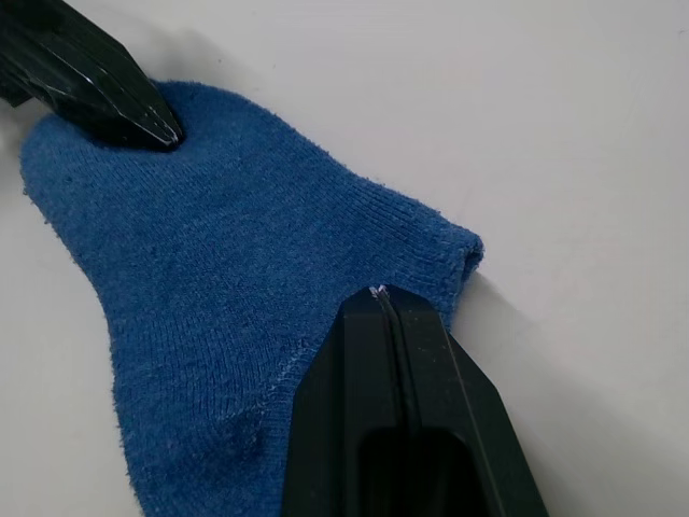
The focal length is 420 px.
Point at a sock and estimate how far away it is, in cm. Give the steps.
Pixel: (221, 248)
Endpoints: (110, 334), (439, 216)
Span in the image = √((439 − 110)² + (334 − 216)²) = 350 px
True span ≈ 8.7 cm
Distance = focal length × true span ÷ span in the image = 420 × 8.7 ÷ 350 = 10.4 cm
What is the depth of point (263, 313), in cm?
10.0
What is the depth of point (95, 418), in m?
0.095
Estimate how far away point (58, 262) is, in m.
0.129
